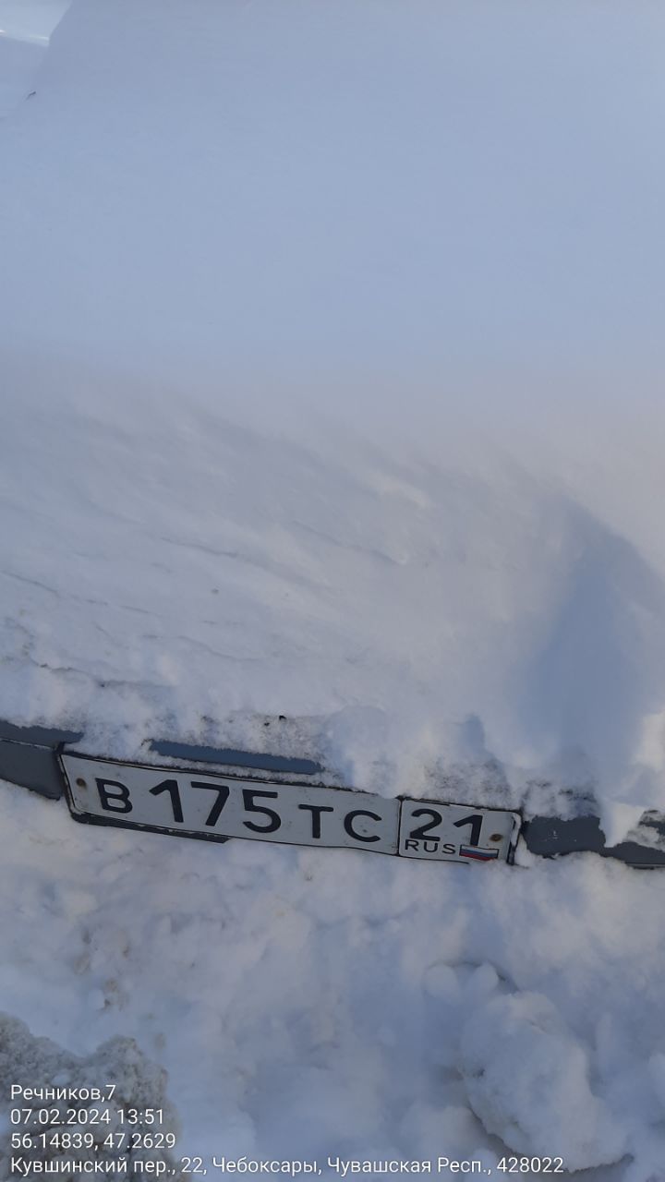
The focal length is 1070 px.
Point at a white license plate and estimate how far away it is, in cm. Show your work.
Pixel: (281, 814)
Edges: (67, 785), (514, 838)
Size in the image = √((514 - 67)² + (838 - 785)²) = 450 px
Actual size ≈ 51.0 cm
Distance from the camera = focal length × actual size / size in the image = 1070 × 51.0 / 450 = 121.3 cm
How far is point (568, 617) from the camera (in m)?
1.070
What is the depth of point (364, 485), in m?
1.041
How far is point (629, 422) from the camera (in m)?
1.035
